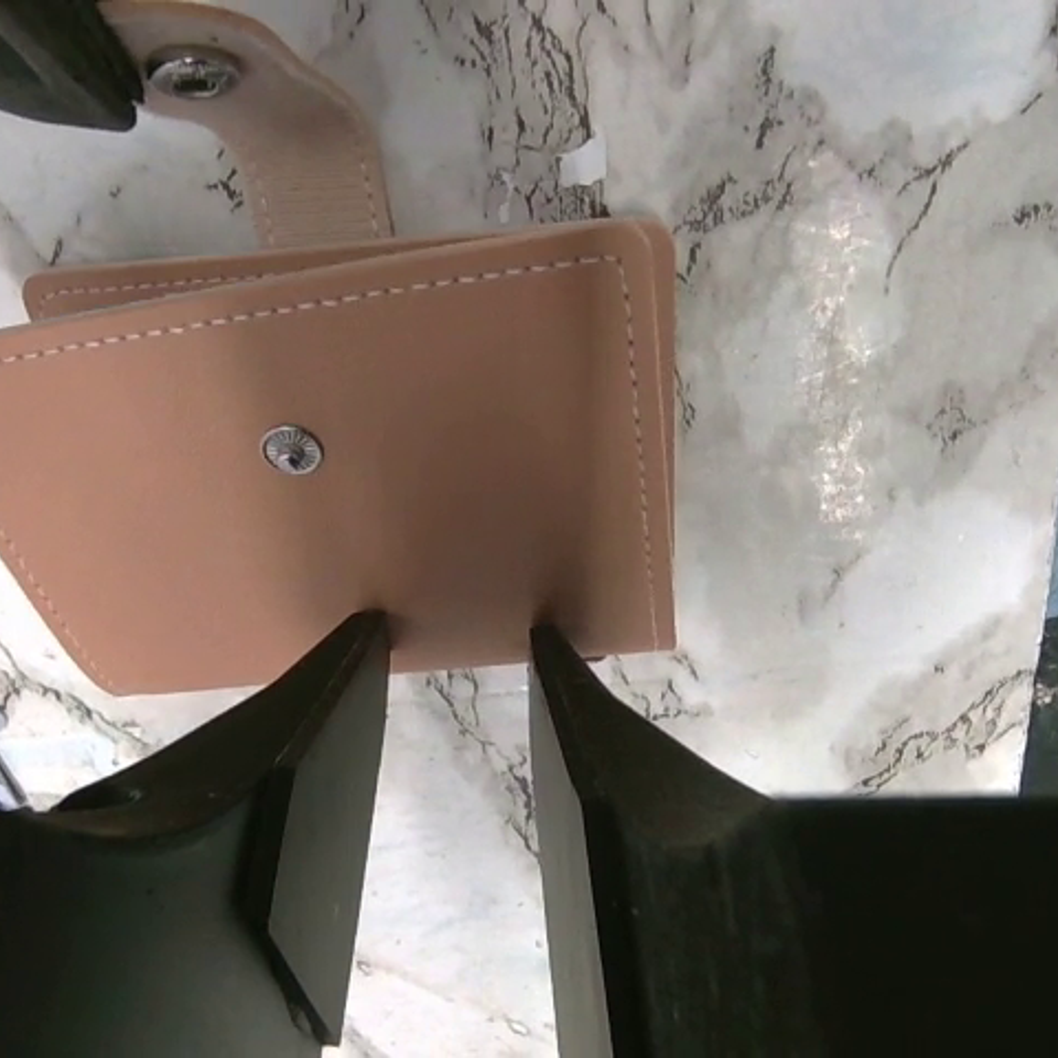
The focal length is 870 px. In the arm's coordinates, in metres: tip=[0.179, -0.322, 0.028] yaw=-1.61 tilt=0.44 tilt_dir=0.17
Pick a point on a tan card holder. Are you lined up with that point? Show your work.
Tan card holder: pixel (466, 391)
Going straight down, the gripper lands at: (452, 646)
Gap right in the image ≈ 0.005 m
Gap up in the image ≈ 0.048 m
Image right, in the arm's axes = (cos(yaw), sin(yaw)) = (cos(-1.61), sin(-1.61)) = (-0.039, -0.999)
Image up, in the arm's axes = (-sin(yaw), cos(yaw)) = (0.999, -0.039)
Move = gap right × image right + gap up × image up = 0.005 × (-0.039, -0.999) + 0.048 × (0.999, -0.039) = (0.048, -0.007) m
New position = tip + move = (0.179, -0.322) + (0.048, -0.007) = (0.227, -0.329) m
Distance to move = √(0.048² + (-0.007)²) = 0.049 m
Lined up (within 0.02 m)? 0.049 ≥ 0.02, so no
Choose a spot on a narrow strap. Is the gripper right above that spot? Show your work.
Narrow strap: pixel (298, 137)
Going straight down, the gripper lands at: (452, 646)
Gap right in the image ≈ -0.021 m
Gap up in the image ≈ 0.080 m
Image right, in the arm's axes = (cos(yaw), sin(yaw)) = (cos(-1.61), sin(-1.61)) = (-0.039, -0.999)
Image up, in the arm's axes = (-sin(yaw), cos(yaw)) = (0.999, -0.039)
Move = gap right × image right + gap up × image up = -0.021 × (-0.039, -0.999) + 0.080 × (0.999, -0.039) = (0.081, 0.018) m
New position = tip + move = (0.179, -0.322) + (0.081, 0.018) = (0.260, -0.304) m
Distance to move = √(0.081² + 0.018²) = 0.083 m
Lined up (within 0.02 m)? 0.083 ≥ 0.02, so no
